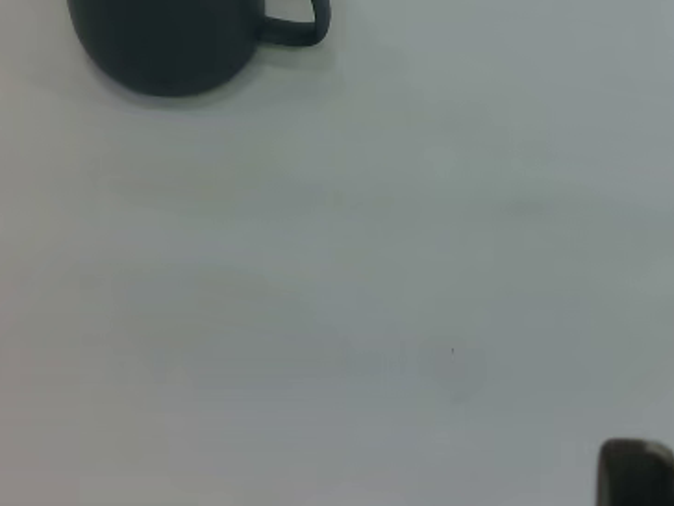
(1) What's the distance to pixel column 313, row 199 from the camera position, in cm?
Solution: 53.0
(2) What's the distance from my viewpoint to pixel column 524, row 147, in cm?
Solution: 54.2
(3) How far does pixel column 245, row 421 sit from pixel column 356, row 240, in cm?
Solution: 9.8
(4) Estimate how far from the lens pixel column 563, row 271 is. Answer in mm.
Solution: 511
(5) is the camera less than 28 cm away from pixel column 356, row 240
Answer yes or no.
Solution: No
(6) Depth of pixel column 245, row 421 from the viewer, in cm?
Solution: 48.2
